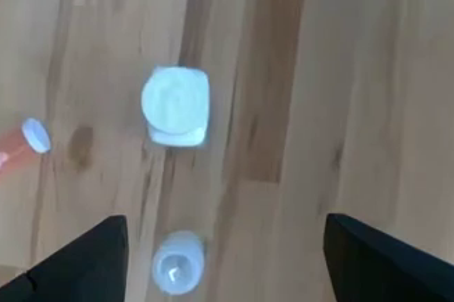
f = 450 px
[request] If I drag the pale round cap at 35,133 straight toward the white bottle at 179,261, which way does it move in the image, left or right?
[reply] right
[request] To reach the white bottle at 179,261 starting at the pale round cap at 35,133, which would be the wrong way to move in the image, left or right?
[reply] left
